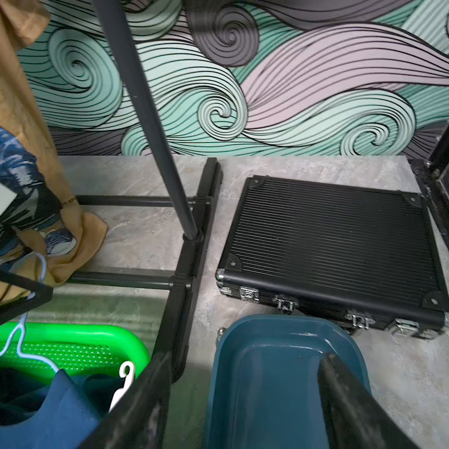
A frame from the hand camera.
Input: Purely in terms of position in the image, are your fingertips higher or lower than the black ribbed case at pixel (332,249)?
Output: Lower
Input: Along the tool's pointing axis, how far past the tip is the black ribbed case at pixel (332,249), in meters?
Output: Roughly 0.243 m
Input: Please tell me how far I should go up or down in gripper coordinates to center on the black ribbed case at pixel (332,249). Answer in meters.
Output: 0.105 m down
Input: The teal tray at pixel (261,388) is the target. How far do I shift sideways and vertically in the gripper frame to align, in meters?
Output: 0.026 m right, 0.225 m down
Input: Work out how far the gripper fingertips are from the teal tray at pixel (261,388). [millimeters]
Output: Roughly 262 mm
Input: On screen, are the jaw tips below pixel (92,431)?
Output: No
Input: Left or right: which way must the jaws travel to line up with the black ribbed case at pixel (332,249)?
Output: Right
